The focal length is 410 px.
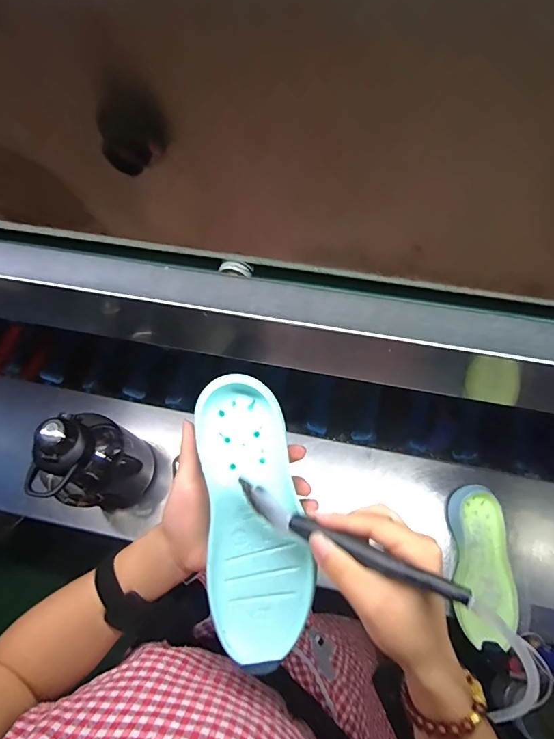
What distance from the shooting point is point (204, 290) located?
375 millimetres

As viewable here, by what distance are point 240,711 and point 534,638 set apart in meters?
0.53

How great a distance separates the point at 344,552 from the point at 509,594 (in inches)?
20.25

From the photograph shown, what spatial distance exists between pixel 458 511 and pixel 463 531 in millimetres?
33

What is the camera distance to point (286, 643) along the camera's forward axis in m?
0.31

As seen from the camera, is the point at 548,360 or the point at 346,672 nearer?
the point at 548,360

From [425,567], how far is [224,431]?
183 millimetres

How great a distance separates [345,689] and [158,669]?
273 millimetres

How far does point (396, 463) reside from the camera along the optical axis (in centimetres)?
71.6

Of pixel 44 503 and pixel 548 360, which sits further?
pixel 44 503

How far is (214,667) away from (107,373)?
0.68 metres

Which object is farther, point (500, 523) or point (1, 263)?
point (500, 523)

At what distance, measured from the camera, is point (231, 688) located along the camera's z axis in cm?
31.9

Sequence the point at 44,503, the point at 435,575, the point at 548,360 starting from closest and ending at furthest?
1. the point at 435,575
2. the point at 548,360
3. the point at 44,503

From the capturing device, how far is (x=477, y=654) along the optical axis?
0.56m

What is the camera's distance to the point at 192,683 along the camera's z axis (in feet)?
1.01

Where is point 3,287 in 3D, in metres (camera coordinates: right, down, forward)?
(-0.346, -0.102, 0.541)

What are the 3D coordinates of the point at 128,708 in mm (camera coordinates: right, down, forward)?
(-100, 230, 272)

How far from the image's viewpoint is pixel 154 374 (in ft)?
2.97

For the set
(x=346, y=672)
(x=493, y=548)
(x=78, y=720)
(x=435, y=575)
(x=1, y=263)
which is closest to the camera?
(x=435, y=575)

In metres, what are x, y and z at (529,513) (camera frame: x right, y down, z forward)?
(0.434, 0.248, 0.677)

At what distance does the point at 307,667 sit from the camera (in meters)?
0.43

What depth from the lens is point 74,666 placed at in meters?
0.33
